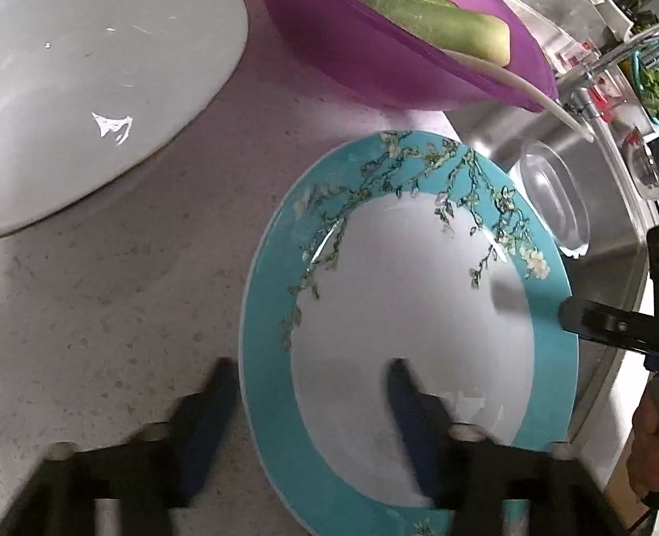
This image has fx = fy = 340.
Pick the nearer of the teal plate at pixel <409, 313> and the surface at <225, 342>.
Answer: surface at <225, 342>
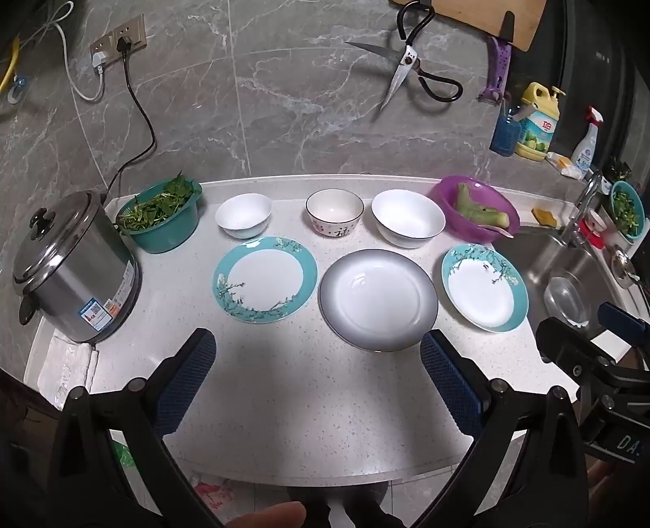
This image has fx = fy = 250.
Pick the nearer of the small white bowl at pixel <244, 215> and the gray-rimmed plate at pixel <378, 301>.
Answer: gray-rimmed plate
